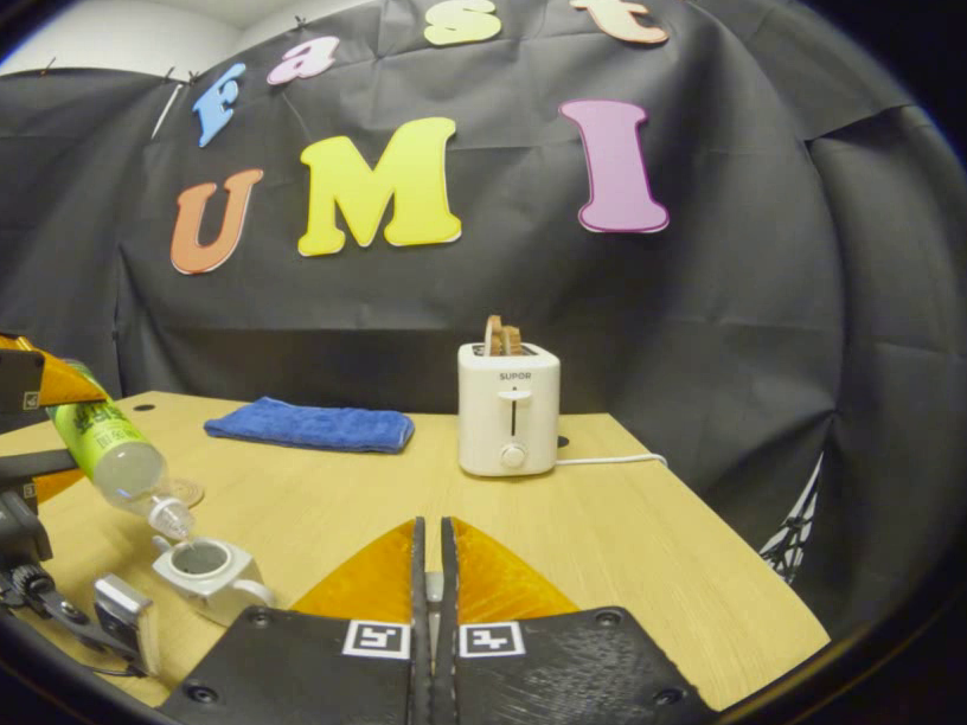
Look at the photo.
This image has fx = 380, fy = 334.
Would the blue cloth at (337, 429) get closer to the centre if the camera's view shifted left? yes
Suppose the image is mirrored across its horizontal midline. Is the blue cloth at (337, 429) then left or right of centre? left
